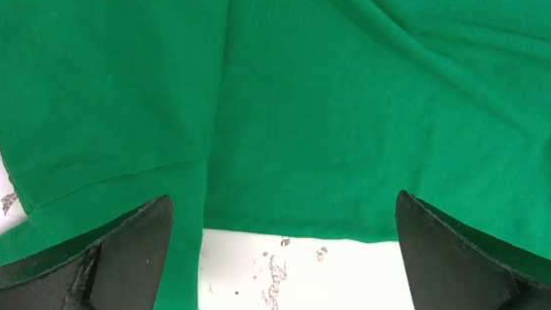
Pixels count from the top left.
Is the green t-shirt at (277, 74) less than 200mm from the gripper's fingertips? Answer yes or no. Yes.
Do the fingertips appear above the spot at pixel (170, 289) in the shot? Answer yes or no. Yes.
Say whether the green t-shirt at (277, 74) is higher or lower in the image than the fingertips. Higher.
